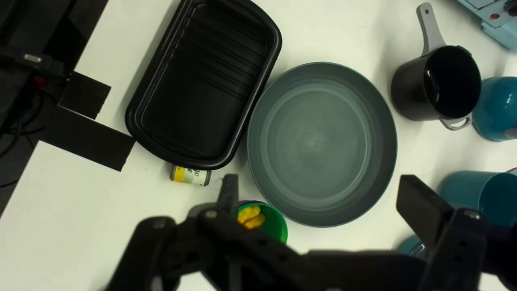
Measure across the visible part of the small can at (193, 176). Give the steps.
Real span ~ 5.4 cm
Edges: (170, 173), (210, 179)
Apparent span = sqrt((210 - 170)**2 + (179 - 173)**2) = 40 px
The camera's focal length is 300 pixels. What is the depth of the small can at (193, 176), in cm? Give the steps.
Depth = focal length * real span / apparent span = 300 * 5.4 / 40 = 40.5 cm
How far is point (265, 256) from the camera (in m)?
0.085
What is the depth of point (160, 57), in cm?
39.9
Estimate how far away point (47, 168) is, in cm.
38.2
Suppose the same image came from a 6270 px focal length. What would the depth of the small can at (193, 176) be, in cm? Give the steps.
Depth = focal length * real span / apparent span = 6270 * 5.4 / 40 = 846.5 cm
